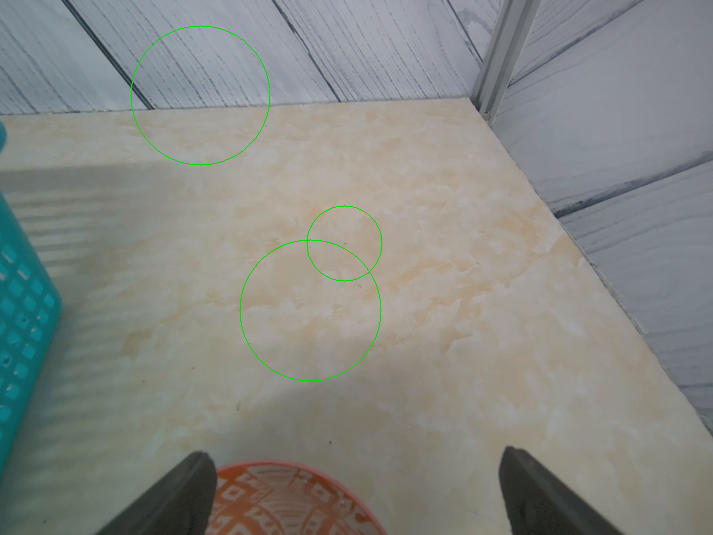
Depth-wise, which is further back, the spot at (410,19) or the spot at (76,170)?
the spot at (410,19)

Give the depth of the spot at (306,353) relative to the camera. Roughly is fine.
19 cm

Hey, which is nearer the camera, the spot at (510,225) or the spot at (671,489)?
the spot at (671,489)

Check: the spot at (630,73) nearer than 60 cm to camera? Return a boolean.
true

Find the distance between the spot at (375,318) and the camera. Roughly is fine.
21 cm

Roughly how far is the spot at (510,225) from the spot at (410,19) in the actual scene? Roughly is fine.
25 cm

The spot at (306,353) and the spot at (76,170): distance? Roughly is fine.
27 cm

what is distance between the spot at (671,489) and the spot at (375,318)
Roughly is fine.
19 cm

